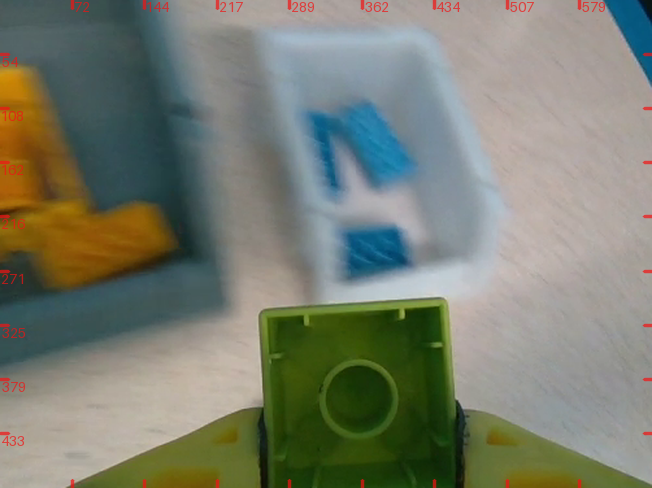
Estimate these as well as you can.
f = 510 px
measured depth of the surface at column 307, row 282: 34.0 cm
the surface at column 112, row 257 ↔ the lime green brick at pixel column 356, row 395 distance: 24.2 cm
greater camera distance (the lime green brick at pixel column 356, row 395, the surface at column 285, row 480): The lime green brick at pixel column 356, row 395
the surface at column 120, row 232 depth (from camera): 29.8 cm
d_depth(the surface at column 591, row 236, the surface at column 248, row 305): 9.2 cm
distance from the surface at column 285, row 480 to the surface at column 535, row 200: 40.2 cm
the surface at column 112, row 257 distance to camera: 29.2 cm
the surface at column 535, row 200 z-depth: 41.7 cm
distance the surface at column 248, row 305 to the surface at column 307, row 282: 4.2 cm
